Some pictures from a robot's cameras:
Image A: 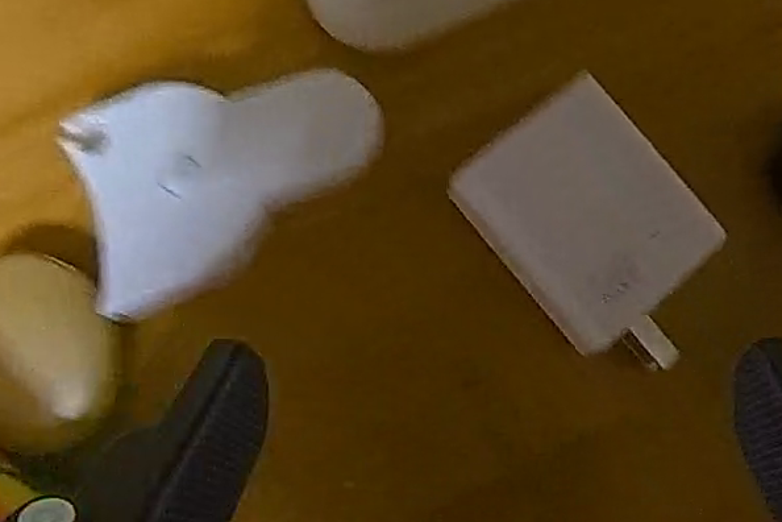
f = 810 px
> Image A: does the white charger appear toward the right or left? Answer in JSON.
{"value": "right"}
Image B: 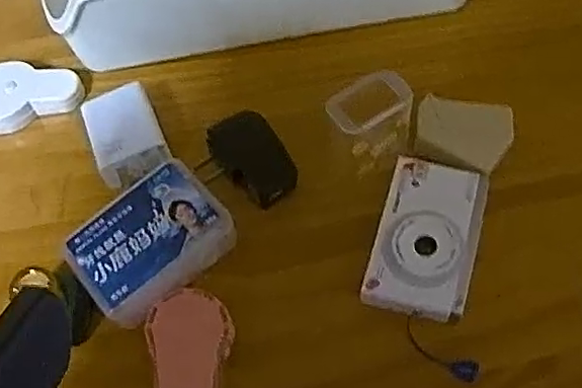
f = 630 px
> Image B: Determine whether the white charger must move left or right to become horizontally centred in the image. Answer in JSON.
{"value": "right"}
